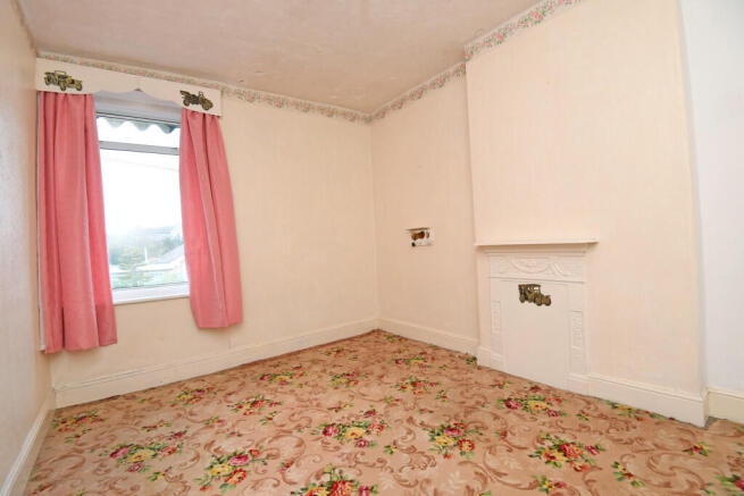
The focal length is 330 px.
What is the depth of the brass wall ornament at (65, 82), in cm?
232.7
